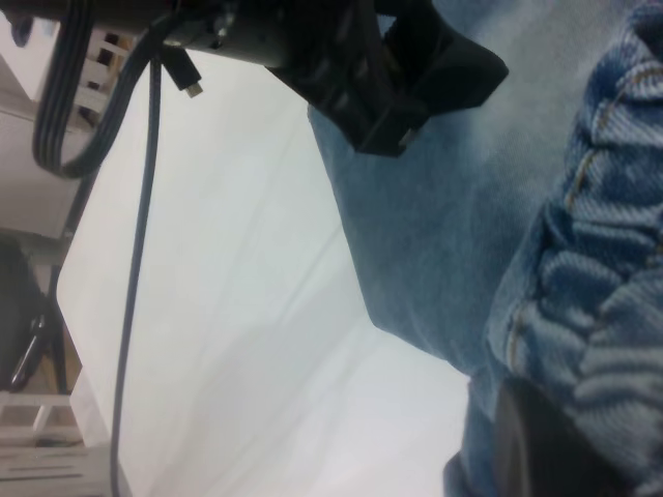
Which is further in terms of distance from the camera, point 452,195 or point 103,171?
point 103,171

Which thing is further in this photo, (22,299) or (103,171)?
(22,299)

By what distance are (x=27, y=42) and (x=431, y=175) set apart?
1.567 metres

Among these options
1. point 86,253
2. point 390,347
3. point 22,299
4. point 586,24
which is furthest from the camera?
point 22,299

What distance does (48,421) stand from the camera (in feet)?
5.841

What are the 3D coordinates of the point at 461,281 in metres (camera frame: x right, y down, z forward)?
(0.066, 0.013, 0.309)

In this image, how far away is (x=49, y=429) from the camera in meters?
1.779

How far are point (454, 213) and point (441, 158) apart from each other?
3.3 cm

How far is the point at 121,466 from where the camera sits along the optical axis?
59.9 centimetres

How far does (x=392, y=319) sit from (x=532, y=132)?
4.77 inches

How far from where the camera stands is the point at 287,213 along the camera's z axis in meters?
0.474

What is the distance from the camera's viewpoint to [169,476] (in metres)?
0.534

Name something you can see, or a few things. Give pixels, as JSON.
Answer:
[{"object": "ruched waistband", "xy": [612, 280]}]

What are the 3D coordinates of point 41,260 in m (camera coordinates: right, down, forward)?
(-1.440, 0.031, 3.223)

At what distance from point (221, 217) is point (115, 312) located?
0.205 metres

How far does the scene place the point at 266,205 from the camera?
0.496 metres

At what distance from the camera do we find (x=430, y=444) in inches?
13.51

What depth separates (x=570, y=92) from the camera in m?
0.289
